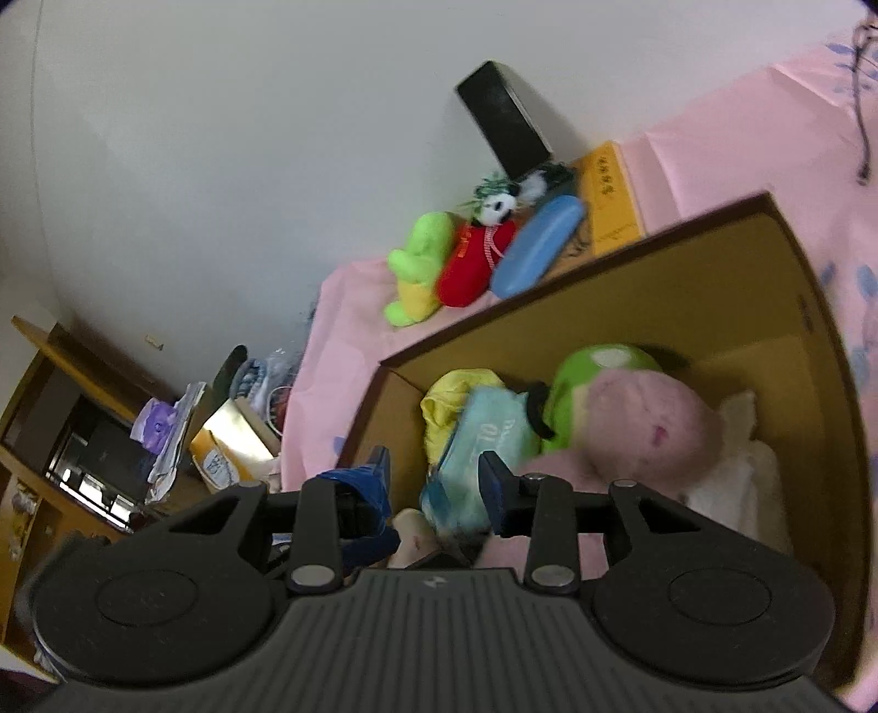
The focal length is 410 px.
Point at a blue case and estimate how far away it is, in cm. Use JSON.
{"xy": [538, 247], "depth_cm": 42.1}
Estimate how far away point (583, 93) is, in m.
0.44
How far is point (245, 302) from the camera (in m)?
0.99
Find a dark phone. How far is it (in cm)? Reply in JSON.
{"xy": [505, 126], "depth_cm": 46.6}
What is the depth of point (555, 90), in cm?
44.7
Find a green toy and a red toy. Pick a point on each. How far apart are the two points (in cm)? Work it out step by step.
Green toy: pixel (417, 269), depth ≈ 56.0 cm
Red toy: pixel (472, 264), depth ≈ 53.0 cm
Gap across the image ≈ 7.4 cm
Depth gap = 56.0 − 53.0 = 3.0 cm
Straight-line distance = √(gap across the image² + depth gap²) = √(7.4² + 3.0²) = 8.0 cm
